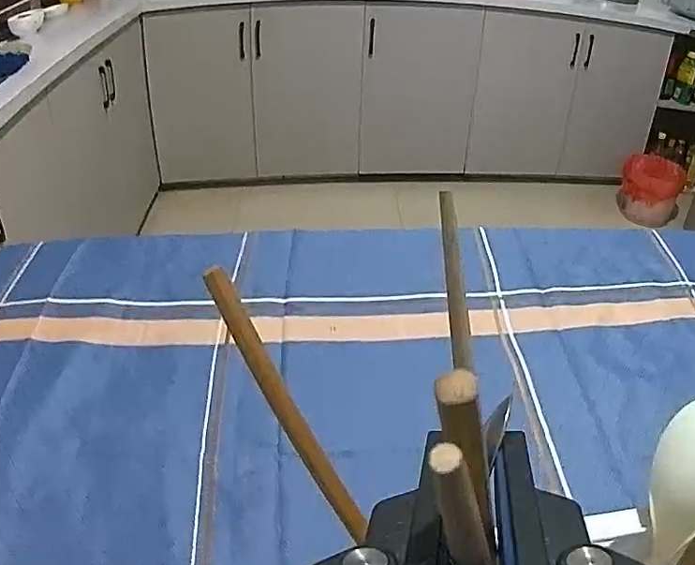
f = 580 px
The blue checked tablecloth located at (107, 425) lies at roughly 13.9 in from the camera.
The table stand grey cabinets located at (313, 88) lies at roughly 77.1 in from the camera.
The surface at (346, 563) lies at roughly 3.1 in from the camera.
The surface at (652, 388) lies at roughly 14.4 in from the camera.
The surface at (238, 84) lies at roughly 76.4 in from the camera.
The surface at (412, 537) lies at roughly 3.3 in from the camera.
